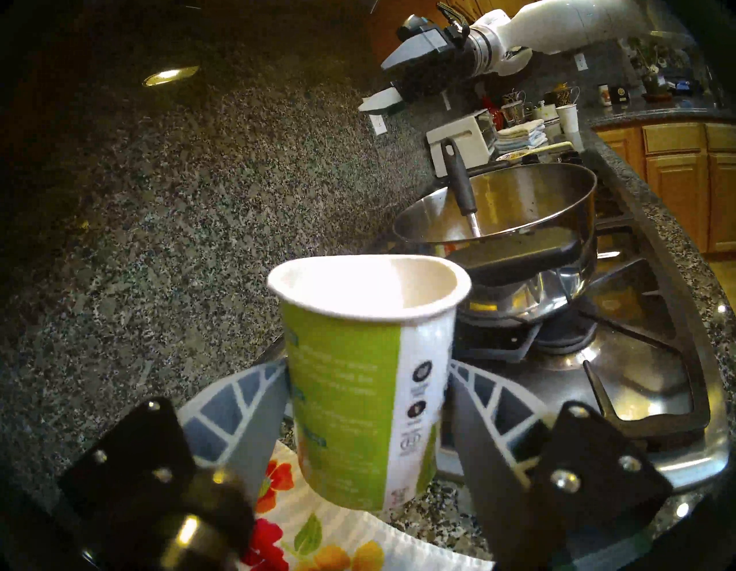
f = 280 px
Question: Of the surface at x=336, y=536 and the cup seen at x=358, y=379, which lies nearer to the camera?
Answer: cup seen at x=358, y=379

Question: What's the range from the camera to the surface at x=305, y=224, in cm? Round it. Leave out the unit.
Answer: 57

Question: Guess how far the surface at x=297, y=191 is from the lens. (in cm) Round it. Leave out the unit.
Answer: 55

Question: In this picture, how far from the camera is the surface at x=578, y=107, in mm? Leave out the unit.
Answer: 1463

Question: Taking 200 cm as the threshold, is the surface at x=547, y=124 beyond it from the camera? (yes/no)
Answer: no

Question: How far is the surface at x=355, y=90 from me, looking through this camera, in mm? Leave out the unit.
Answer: 726

